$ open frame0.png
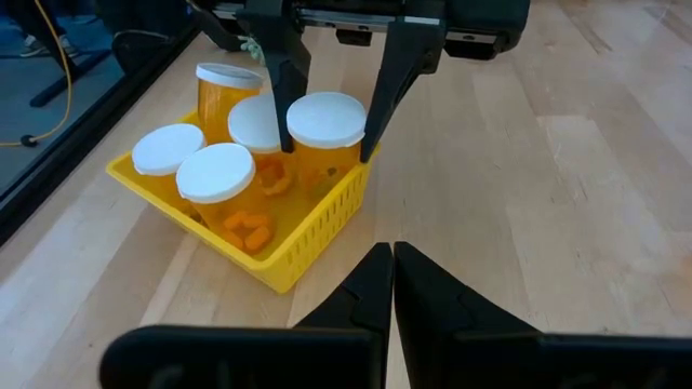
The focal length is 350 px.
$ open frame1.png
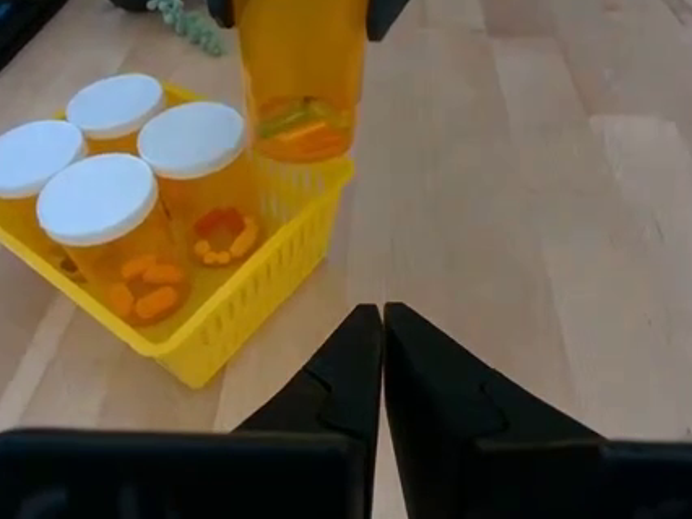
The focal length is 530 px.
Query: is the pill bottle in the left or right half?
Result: Left.
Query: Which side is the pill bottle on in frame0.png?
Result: Left.
